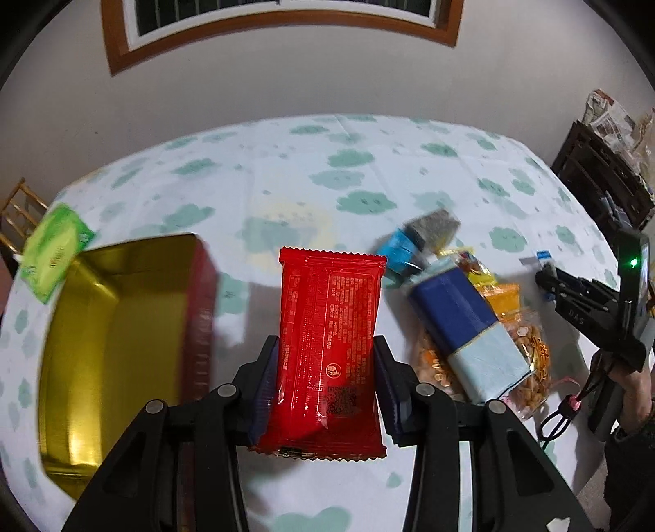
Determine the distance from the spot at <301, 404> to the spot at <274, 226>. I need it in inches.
7.6

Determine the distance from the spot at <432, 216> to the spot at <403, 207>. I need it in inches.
2.5

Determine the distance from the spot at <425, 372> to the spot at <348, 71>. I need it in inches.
45.1

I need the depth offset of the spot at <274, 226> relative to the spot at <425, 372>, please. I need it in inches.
3.5

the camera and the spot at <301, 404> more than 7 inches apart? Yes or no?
no

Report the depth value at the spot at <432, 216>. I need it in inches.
8.7

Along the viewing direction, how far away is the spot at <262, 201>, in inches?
10.8

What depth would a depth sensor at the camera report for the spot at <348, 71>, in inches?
31.8

